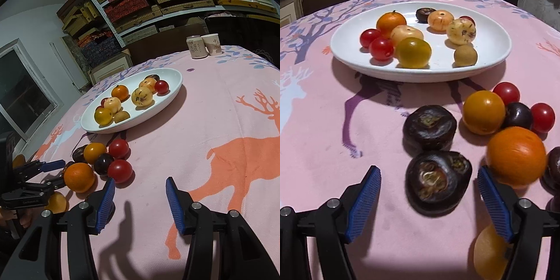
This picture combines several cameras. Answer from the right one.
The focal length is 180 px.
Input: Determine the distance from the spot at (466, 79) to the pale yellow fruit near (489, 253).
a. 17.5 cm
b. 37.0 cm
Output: a
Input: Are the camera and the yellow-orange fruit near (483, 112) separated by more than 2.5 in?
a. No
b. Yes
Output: b
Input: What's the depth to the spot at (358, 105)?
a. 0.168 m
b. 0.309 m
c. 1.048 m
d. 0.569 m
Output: a
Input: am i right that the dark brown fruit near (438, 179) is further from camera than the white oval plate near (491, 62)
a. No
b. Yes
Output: a
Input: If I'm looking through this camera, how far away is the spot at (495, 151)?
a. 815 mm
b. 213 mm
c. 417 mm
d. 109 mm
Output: d
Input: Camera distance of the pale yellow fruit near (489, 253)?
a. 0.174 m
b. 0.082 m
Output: b
